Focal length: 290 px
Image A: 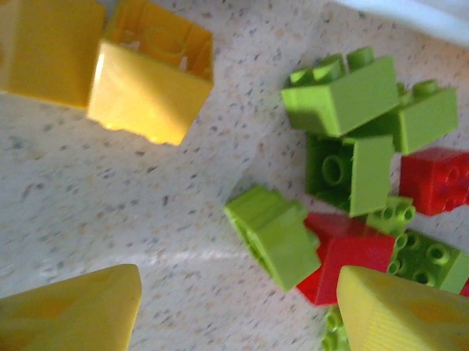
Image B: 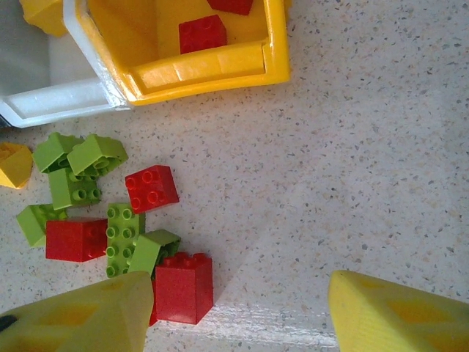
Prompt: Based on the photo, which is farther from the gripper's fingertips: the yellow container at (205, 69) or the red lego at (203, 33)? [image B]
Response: The red lego.

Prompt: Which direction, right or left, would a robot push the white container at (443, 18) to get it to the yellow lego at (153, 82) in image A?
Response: Left.

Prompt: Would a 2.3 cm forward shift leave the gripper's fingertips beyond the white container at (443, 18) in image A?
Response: No.

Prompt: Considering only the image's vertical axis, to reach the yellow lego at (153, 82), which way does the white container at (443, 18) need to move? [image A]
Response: Down.

